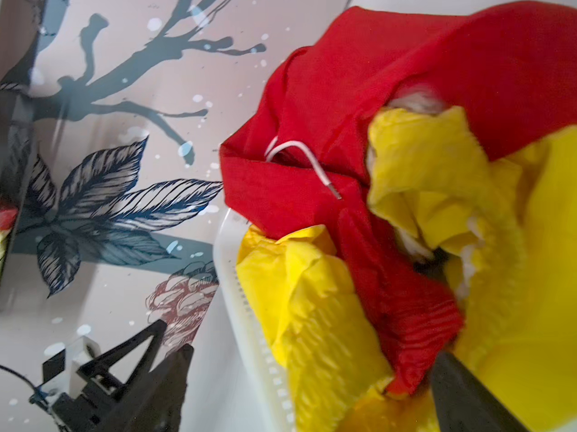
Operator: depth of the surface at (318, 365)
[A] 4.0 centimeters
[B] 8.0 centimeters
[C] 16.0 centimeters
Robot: C
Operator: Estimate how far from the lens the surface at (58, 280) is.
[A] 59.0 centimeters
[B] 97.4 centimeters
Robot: A
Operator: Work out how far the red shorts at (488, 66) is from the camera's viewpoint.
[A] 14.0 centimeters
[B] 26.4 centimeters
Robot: A
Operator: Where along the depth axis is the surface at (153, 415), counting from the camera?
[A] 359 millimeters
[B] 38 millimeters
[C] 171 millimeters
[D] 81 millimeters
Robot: D
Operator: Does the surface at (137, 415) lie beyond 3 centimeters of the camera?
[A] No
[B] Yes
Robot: B
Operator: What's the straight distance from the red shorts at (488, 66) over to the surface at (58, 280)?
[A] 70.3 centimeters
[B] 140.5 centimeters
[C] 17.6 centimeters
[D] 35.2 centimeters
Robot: A
